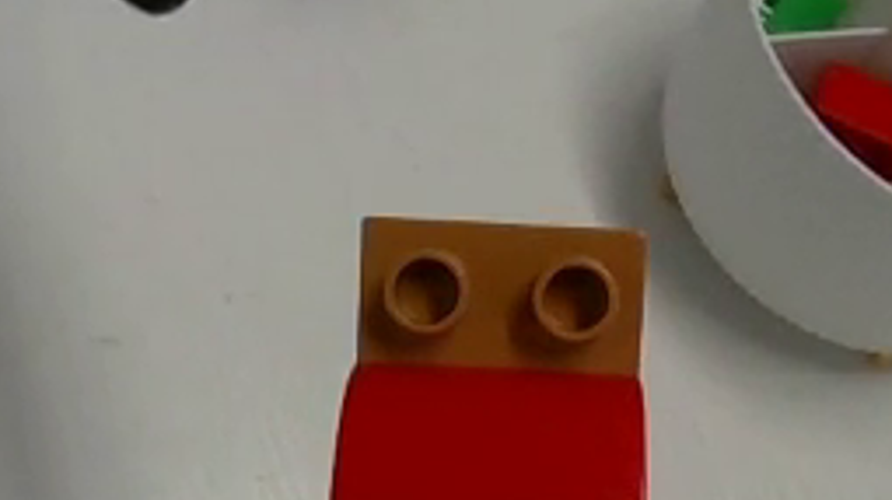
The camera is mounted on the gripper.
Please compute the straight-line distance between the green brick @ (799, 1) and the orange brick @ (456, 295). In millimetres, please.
Approx. 317 mm.
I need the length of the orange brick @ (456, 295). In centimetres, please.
Approx. 3.0 cm.
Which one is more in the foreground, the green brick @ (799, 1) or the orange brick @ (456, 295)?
The orange brick.
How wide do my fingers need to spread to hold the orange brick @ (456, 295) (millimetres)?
Approx. 15 mm.
